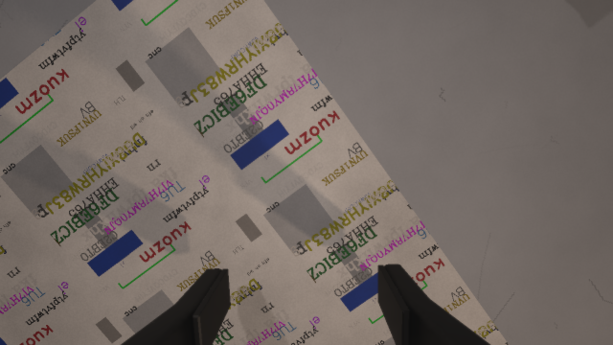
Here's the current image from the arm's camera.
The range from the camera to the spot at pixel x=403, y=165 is 0.132 m.
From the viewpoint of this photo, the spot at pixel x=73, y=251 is 0.135 m away.
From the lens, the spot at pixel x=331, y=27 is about 0.126 m away.
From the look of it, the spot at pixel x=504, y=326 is 0.141 m from the camera.
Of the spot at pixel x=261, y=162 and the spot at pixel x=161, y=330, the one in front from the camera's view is the spot at pixel x=161, y=330.
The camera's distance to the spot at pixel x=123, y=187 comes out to 0.132 m.
